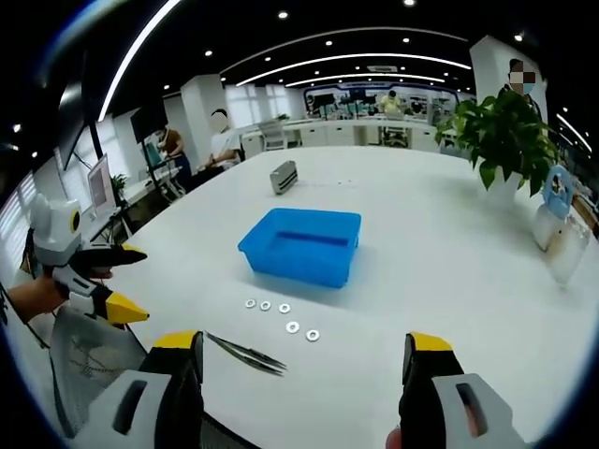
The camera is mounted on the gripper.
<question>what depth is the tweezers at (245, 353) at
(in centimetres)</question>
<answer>About 20.4 centimetres from the camera.</answer>
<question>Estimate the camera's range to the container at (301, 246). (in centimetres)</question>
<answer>34.7 centimetres or so.</answer>
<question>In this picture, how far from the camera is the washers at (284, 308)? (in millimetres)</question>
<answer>Estimated at 254 millimetres.</answer>
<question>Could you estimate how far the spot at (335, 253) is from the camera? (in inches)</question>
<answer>Approximately 12.7 inches.</answer>
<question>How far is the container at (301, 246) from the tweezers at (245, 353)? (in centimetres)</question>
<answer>20.2 centimetres</answer>
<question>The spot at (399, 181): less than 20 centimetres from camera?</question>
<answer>no</answer>
